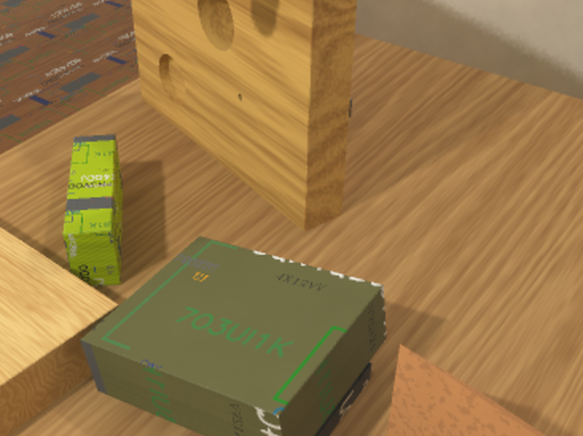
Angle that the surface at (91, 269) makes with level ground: 90°
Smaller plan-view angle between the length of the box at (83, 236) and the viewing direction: 9°
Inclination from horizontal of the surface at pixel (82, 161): 0°
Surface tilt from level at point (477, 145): 0°
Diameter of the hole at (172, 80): 0.04 metres
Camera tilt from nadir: 53°
